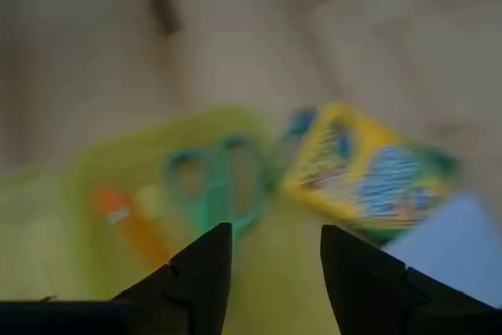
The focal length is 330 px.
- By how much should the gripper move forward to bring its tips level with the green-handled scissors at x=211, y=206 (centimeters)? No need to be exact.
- Roughly 12 centimeters.
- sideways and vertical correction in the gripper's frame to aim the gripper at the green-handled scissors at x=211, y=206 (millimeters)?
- The gripper should go 40 millimeters left and 38 millimeters down.
